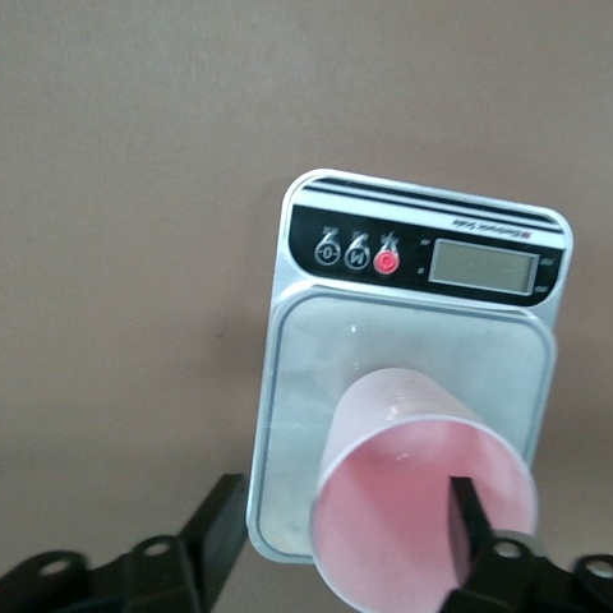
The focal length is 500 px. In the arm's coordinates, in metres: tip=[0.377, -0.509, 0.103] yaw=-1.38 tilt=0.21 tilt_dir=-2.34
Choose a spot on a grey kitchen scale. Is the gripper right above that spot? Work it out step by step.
Grey kitchen scale: pixel (406, 332)
Spot straight below the gripper: (338, 413)
Offset right in the picture ~ 0.035 m
Offset up in the picture ~ 0.031 m
Picture right, in the arm's axes = (cos(yaw), sin(yaw)) = (cos(-1.38), sin(-1.38)) = (0.190, -0.982)
Picture up, in the arm's axes = (-sin(yaw), cos(yaw)) = (0.982, 0.190)
Move = offset right * picture right + offset up * picture up = 0.035 * (0.190, -0.982) + 0.031 * (0.982, 0.190) = (0.037, -0.028) m
New position = tip + move = (0.377, -0.509) + (0.037, -0.028) = (0.414, -0.537) m
Distance to move = sqrt(0.037**2 + (-0.028)**2) = 0.046 m
Lined up (within 0.02 m)? 0.046 >= 0.02, so no
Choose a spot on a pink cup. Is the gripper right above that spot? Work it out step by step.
Pink cup: pixel (420, 510)
Spot straight below the gripper: (338, 413)
Offset right in the picture ~ 0.034 m
Offset up in the picture ~ -0.039 m
Picture right, in the arm's axes = (cos(yaw), sin(yaw)) = (cos(-1.38), sin(-1.38)) = (0.190, -0.982)
Picture up, in the arm's axes = (-sin(yaw), cos(yaw)) = (0.982, 0.190)
Move = offset right * picture right + offset up * picture up = 0.034 * (0.190, -0.982) + (-0.039) * (0.982, 0.190) = (-0.032, -0.041) m
New position = tip + move = (0.377, -0.509) + (-0.032, -0.041) = (0.345, -0.550) m
Distance to move = sqrt((-0.032)**2 + (-0.041)**2) = 0.052 m
Lined up (within 0.02 m)? 0.052 >= 0.02, so no
